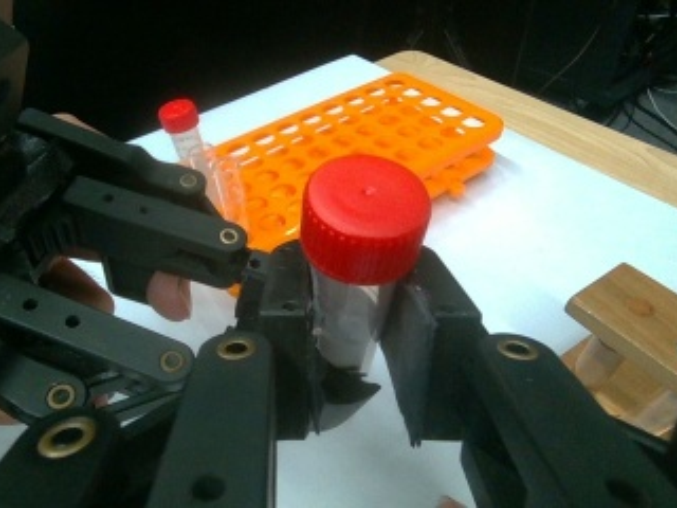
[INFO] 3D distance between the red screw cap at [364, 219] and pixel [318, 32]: 140.5 centimetres.
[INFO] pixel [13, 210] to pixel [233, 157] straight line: 23.8 centimetres.
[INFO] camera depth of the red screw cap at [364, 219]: 6.3 centimetres.
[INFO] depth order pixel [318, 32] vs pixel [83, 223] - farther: Pixel [318, 32].
